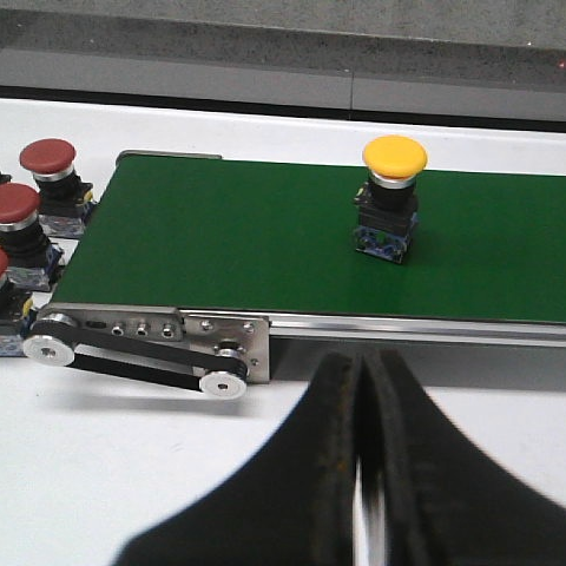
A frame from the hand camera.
Input: Please work out how wide the yellow button at 392,156 is.
[A] 36 millimetres
[B] 69 millimetres
[C] 132 millimetres
Output: A
Input: For my depth test, please say which of the yellow button at 392,156 and the red button at 47,156 is the farther object.
[A] the yellow button
[B] the red button
Output: B
